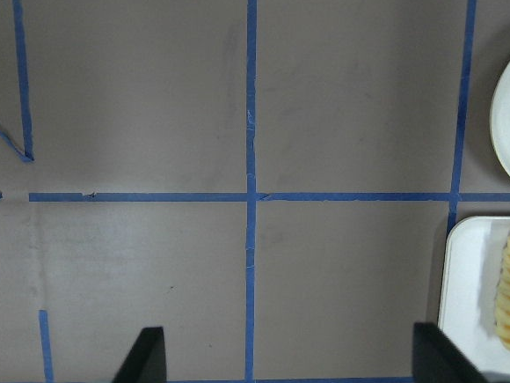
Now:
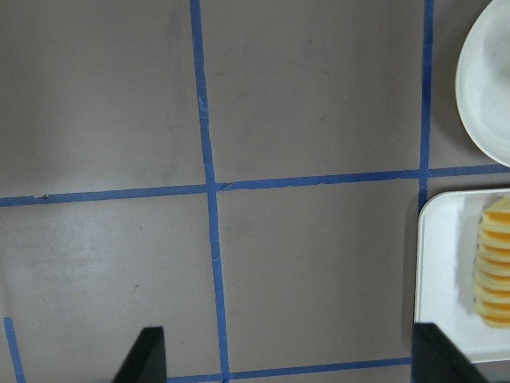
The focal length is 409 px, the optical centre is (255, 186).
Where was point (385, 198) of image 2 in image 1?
[416, 218]
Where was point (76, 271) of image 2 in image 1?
[115, 269]
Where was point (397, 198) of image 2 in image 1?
[427, 219]
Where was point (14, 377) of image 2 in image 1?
[43, 370]
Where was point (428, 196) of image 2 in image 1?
[457, 219]
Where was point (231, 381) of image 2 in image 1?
out of view
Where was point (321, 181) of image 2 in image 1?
[356, 198]
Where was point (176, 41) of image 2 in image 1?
[231, 57]
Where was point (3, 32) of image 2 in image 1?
[71, 37]
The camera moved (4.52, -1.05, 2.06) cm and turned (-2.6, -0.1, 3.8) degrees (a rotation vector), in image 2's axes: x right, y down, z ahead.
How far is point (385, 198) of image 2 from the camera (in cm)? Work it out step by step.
In image 1: (416, 218)
Lens distortion: small
With the camera's turn undone = (416, 218) rotated by (2.6, 0.1, -3.8) degrees = (418, 189)
Parallax in x = 418 - 385 = 33 px
Pixels from centre = 418 - 255 = 163 px
Depth = (focal length × move right - pixels from centre × move ahead) / parallax = (409 × 4.52 - 163 × 2.06) / 33 = (1848.68 - 335.78) / 33 = 1512.9 / 33 = 45.8 cm
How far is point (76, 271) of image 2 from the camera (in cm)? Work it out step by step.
In image 1: (115, 269)
Lens distortion: small
With the camera's turn undone = (115, 269) rotated by (2.6, 0.1, -3.8) degrees = (122, 259)
Parallax in x = 122 - 76 = 46 px
Pixels from centre = 122 - 255 = -133 px
Depth = (focal length × move right - pixels from centre × move ahead) / parallax = (409 × 4.52 - (-133) × 2.06) / 46 = (1848.68 - (-273.98)) / 46 = 2122.66 / 46 = 46.1 cm
